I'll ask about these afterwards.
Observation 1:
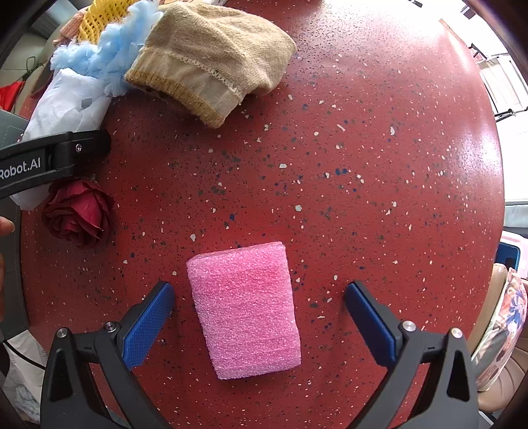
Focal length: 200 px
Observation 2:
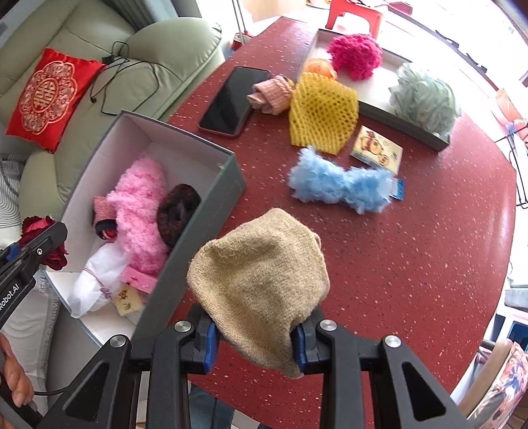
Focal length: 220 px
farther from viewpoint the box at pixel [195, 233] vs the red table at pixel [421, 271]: the red table
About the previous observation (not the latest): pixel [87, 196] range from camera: 83 mm
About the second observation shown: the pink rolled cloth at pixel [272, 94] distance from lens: 288 mm
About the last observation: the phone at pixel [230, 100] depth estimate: 337 mm
